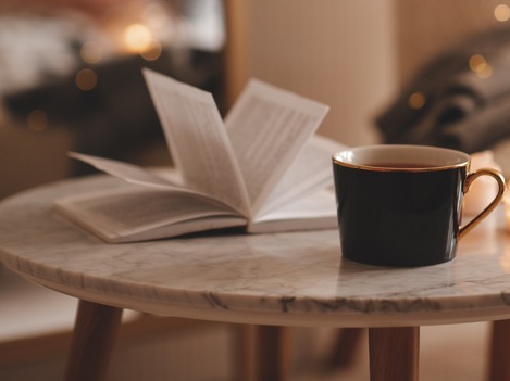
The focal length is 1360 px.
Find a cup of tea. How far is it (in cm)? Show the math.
Position in the image: (403, 203)
Edge pixels: (338, 210), (504, 192)
Span in the image = sqrt((504 - 338)^2 + (210 - 192)^2) = 167 px
Real span: about 11.7 cm
Depth = focal length * real span / span in the image = 1360 * 11.7 / 167 = 95.3 cm
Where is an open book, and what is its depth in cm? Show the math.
Position in the image: (218, 169)
Edge pixels: (54, 204), (337, 143)
Span in the image = sqrt((337 - 54)^2 + (204 - 143)^2) = 289 px
Real span: about 23.0 cm
Depth = focal length * real span / span in the image = 1360 * 23.0 / 289 = 108.2 cm
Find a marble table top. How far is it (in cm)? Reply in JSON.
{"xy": [323, 274], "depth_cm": 93.8}
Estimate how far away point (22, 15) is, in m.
1.719
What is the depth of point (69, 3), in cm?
175.6
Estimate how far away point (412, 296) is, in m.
0.882
